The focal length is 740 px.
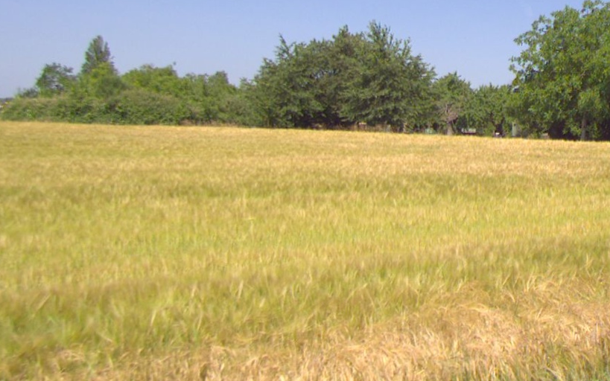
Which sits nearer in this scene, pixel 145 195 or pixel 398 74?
pixel 145 195

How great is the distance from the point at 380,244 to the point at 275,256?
5.64ft

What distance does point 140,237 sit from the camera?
442 inches

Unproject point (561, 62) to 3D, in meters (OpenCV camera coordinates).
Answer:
(18.74, -9.05, 51.74)

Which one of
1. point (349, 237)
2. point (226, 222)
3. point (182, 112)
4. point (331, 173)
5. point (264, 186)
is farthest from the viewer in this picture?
point (182, 112)

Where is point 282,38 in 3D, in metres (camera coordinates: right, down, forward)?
(-1.79, -12.56, 64.21)

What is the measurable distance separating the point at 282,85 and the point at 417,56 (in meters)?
12.9

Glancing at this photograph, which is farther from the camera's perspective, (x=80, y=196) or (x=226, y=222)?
(x=80, y=196)

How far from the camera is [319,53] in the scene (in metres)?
66.5

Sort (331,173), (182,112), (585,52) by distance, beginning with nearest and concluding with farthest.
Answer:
1. (331,173)
2. (585,52)
3. (182,112)

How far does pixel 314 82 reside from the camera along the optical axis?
67652 millimetres

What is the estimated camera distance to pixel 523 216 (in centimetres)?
1460

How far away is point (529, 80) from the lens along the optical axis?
4998cm

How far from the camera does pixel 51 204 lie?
13671 millimetres

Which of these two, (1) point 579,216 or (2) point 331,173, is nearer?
(1) point 579,216

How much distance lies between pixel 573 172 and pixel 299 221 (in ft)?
45.5

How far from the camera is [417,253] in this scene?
950 centimetres

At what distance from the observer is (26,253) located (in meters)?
10.1

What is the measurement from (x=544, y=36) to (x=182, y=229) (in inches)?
1662

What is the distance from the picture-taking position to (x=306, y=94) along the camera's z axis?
6247 centimetres

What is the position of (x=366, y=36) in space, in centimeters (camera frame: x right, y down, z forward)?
(545, -1321, 6573)

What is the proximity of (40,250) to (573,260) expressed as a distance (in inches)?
266

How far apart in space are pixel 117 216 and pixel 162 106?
2193 inches
